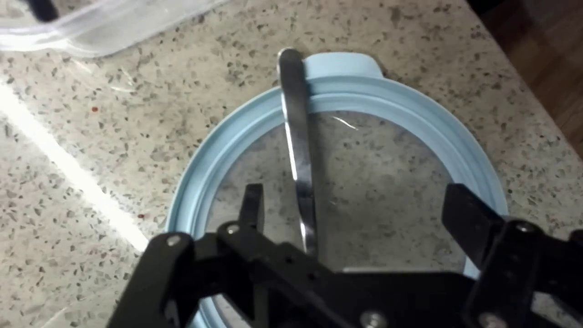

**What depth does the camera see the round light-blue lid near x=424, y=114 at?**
184 millimeters.

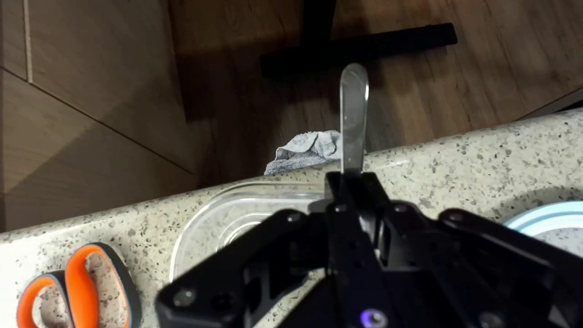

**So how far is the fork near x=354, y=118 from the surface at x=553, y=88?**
1352 millimeters.

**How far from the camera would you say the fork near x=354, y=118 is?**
152 millimeters.

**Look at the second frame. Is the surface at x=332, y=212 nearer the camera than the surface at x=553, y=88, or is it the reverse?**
The surface at x=332, y=212.

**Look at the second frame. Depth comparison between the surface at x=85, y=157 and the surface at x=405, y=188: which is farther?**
The surface at x=85, y=157.

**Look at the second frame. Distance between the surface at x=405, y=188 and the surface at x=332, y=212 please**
138 millimeters.

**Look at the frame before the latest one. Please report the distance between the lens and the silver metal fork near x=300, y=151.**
175 millimeters.

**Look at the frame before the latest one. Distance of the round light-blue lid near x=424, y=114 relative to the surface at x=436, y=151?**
24 millimeters.

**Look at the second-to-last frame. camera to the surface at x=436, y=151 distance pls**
192 millimeters.

